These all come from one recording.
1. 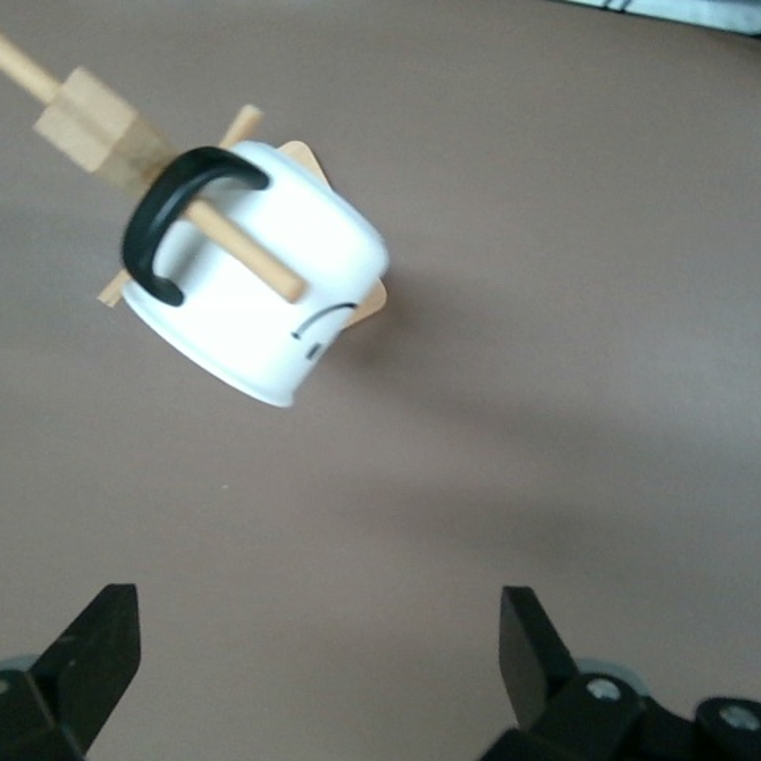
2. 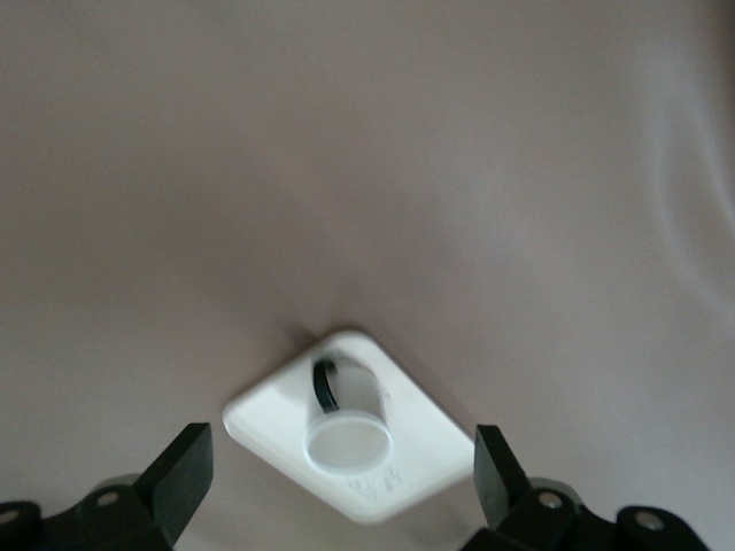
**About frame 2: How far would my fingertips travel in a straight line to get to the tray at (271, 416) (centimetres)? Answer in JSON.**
{"value_cm": 41.5}

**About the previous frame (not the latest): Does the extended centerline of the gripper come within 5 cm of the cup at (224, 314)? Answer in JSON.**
{"value": false}

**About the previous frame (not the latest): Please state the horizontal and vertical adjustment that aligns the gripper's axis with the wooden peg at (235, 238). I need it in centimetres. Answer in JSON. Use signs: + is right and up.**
{"right_cm": -3.3, "up_cm": 10.9}

